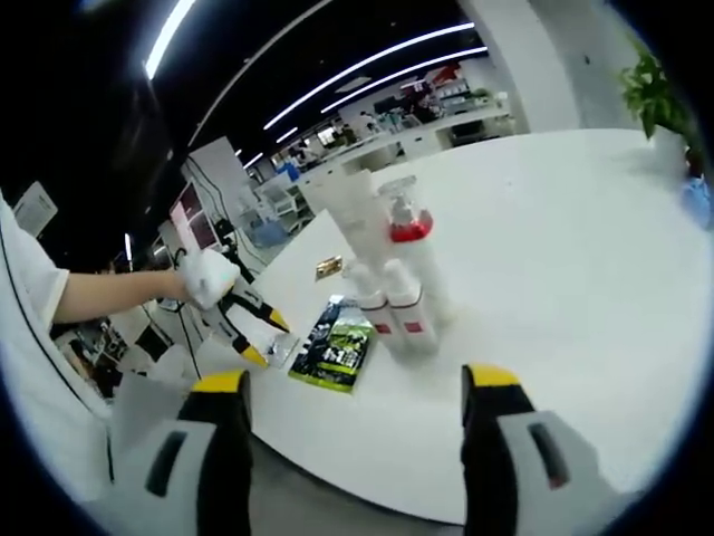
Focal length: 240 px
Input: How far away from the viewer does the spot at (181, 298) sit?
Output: I'd say 279 millimetres.
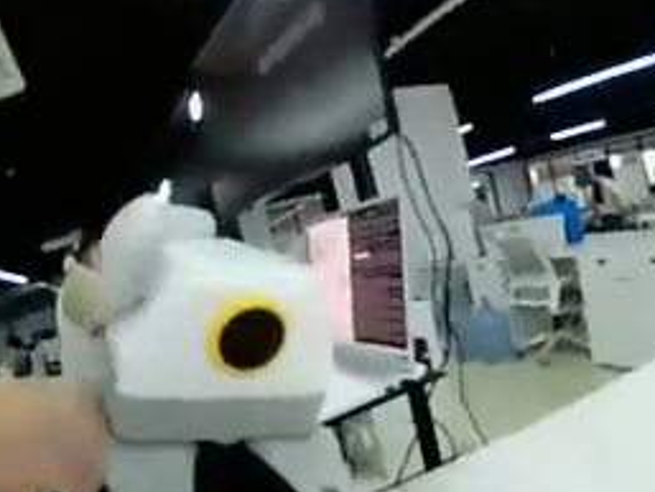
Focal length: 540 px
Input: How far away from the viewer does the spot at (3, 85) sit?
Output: I'd say 2478 millimetres.
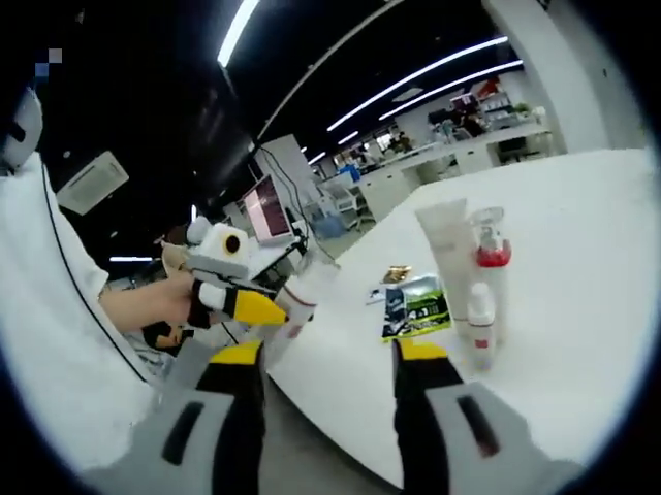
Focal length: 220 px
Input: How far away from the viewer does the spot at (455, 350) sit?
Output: I'd say 226 millimetres.
